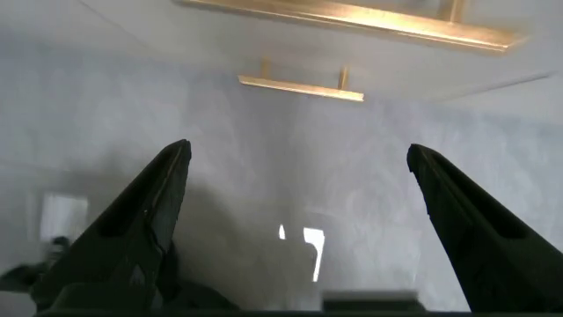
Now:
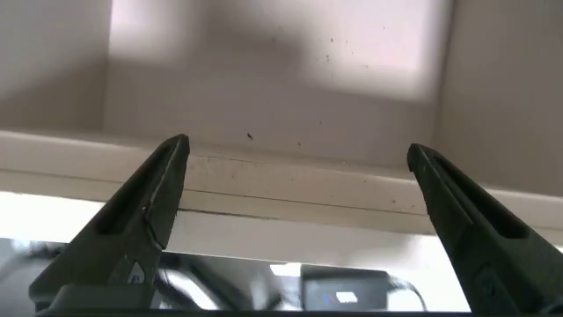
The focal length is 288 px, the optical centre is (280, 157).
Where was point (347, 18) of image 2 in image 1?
out of view
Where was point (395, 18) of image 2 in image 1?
out of view
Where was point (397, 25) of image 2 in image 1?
out of view
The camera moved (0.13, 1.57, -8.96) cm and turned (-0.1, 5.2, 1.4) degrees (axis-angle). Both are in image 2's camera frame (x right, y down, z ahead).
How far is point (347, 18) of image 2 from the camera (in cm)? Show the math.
In image 1: out of view, so can't triangulate
Depth by eye ≈ 28.5 cm
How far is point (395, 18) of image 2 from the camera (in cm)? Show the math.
In image 1: out of view, so can't triangulate
Depth by eye ≈ 28.3 cm
